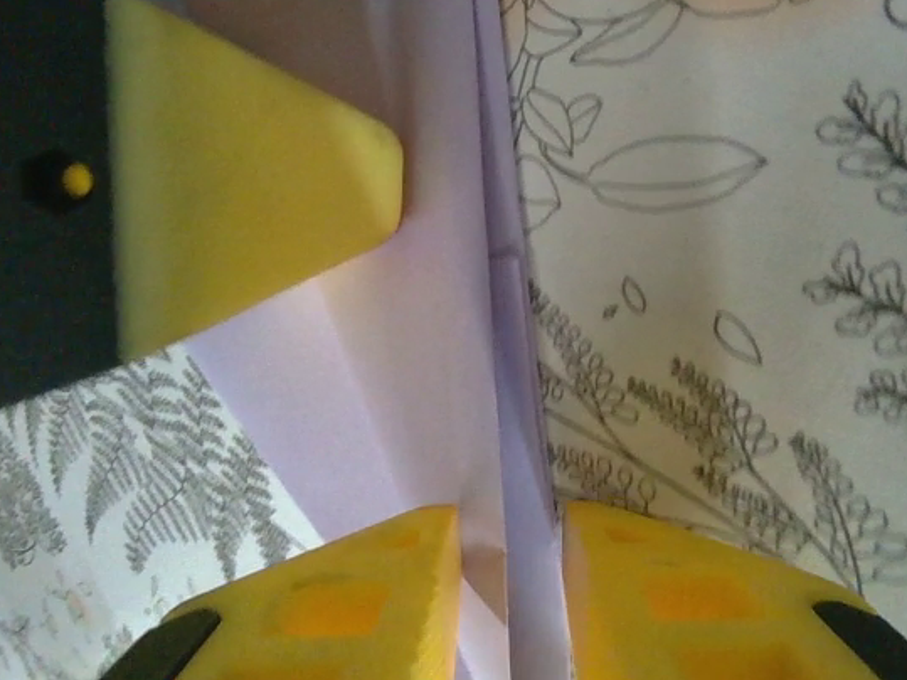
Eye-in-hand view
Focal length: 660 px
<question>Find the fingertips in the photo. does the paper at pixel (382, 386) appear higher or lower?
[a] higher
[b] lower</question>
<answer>[a]</answer>
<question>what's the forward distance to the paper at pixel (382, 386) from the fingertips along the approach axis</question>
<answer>2.0 centimetres</answer>
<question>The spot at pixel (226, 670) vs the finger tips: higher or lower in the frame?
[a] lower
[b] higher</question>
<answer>[a]</answer>
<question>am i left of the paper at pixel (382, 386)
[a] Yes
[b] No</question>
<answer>[b]</answer>
